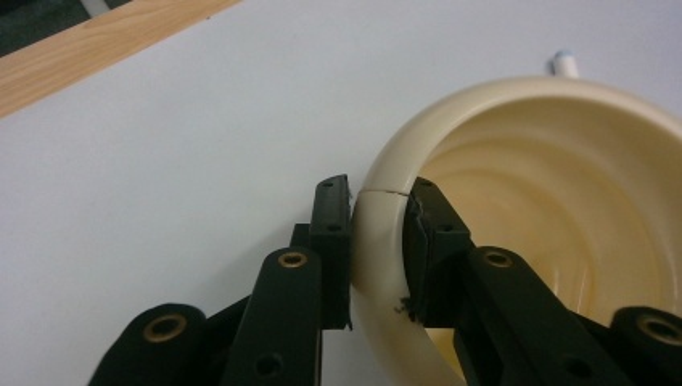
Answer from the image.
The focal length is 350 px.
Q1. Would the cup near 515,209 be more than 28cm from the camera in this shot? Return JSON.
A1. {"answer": false}

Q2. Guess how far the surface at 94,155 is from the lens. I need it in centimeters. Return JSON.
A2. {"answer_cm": 21.7}

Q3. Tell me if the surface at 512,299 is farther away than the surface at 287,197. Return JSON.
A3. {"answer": false}

